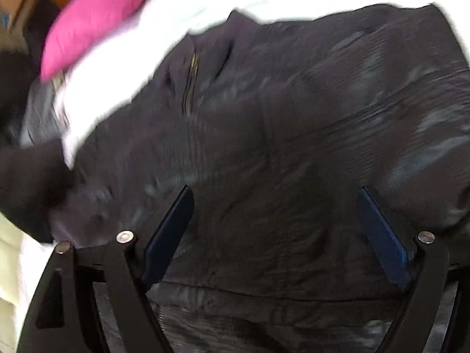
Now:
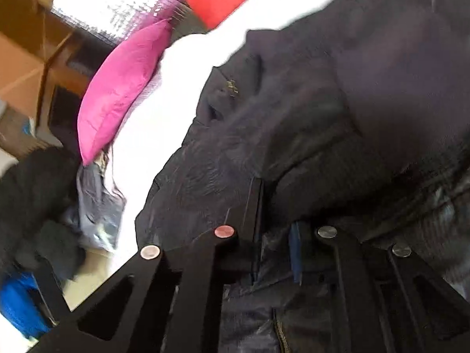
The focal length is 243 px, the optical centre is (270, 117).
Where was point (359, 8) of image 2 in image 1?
[347, 41]
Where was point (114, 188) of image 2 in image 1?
[61, 110]
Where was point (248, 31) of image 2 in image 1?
[233, 11]
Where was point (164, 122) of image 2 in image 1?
[125, 66]
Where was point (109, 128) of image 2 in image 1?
[74, 52]
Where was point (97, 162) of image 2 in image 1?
[53, 80]
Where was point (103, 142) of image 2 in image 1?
[64, 62]
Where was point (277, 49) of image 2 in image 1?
[250, 43]
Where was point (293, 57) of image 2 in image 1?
[262, 60]
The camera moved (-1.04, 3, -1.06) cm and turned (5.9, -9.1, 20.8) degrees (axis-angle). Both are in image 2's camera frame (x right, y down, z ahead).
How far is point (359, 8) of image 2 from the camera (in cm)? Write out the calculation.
In image 1: (347, 41)
Lens distortion: too large to triangulate
Depth ~ 19.3 cm
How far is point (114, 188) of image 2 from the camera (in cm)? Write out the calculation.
In image 1: (61, 110)
Lens distortion: too large to triangulate
Depth ~ 59.7 cm
